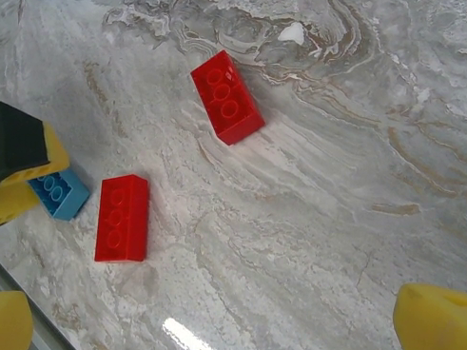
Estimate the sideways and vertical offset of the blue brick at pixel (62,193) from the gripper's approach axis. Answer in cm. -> 12.5 to the left, then 8.5 down
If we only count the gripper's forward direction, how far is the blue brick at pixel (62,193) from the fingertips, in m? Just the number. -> 0.207
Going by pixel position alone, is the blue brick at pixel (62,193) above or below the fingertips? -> above
